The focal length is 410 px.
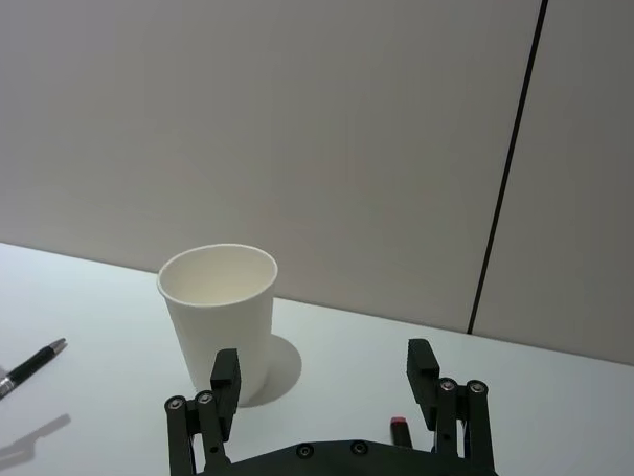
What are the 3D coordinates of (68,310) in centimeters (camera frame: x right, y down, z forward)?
(-27.3, 7.9, 44.9)

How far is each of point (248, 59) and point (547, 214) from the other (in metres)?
0.289

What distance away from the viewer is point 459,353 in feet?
1.249

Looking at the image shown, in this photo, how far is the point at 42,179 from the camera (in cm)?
51.9

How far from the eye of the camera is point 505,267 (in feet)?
1.219

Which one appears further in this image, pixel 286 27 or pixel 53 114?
pixel 53 114

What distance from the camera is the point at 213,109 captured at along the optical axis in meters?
0.404

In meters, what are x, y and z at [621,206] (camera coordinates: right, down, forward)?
(0.235, -0.024, 0.315)

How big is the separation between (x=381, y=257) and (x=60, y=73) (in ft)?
1.303

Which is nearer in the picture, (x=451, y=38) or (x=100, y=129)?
(x=451, y=38)

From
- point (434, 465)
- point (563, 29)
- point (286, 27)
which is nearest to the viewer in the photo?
point (434, 465)

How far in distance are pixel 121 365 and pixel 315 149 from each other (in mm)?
271

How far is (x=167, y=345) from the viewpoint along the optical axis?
401 mm

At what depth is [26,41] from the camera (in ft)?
1.412

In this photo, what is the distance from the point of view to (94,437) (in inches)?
12.60

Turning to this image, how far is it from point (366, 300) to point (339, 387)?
113mm

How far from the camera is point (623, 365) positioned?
36.8 cm

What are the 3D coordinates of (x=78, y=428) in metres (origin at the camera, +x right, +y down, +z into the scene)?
(-0.191, 0.153, 0.327)

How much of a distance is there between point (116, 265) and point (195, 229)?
0.148 metres

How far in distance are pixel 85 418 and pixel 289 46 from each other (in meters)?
0.353

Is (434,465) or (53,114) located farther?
(53,114)

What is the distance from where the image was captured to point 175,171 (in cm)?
45.8

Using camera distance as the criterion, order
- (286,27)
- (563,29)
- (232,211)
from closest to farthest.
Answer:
(563,29) < (286,27) < (232,211)
